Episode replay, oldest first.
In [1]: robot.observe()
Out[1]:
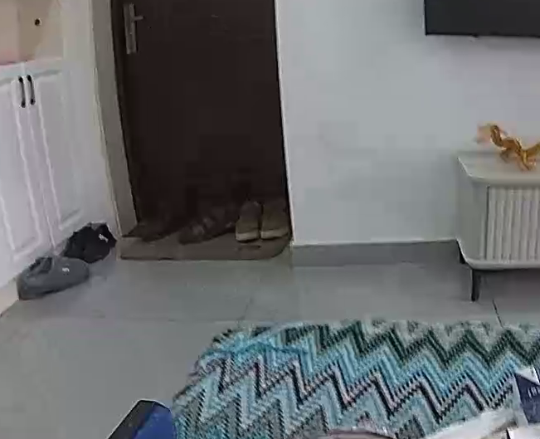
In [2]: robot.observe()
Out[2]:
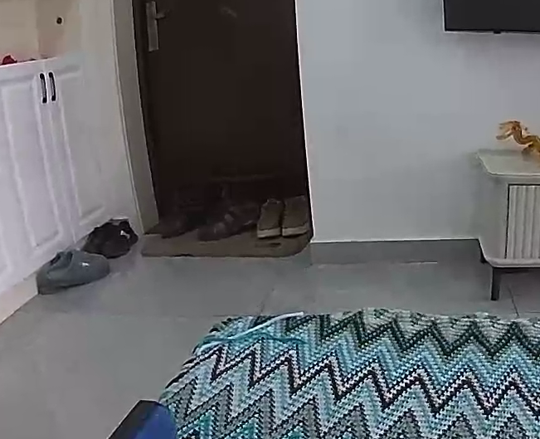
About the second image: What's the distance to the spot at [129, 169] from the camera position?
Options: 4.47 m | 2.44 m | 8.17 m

2.44 m

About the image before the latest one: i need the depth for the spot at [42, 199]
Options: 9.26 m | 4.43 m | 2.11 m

2.11 m

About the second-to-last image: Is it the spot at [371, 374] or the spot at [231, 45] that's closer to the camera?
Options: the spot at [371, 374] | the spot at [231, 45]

the spot at [371, 374]

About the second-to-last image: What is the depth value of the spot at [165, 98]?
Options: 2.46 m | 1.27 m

2.46 m

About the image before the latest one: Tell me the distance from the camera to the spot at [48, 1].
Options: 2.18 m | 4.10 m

2.18 m

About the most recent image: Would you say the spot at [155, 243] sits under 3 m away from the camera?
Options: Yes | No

Yes

